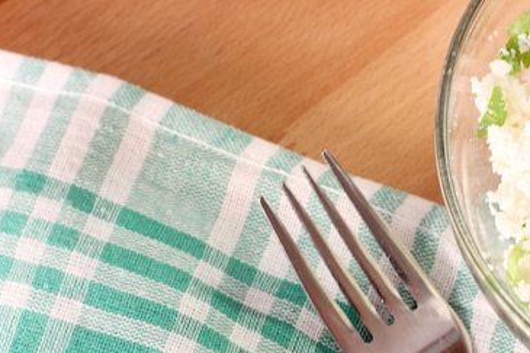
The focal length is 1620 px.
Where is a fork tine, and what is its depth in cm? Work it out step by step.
Position in the image: (384, 234)
Edges: (324, 150), (427, 295)
Apparent size = √((427 − 324)² + (295 − 150)²) = 178 px
Physical size ≈ 4.4 cm
Depth = focal length × physical size ÷ apparent size = 1620 × 4.4 ÷ 178 = 40.0 cm
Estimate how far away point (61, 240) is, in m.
0.408
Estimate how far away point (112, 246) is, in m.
0.410
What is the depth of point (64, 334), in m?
0.402
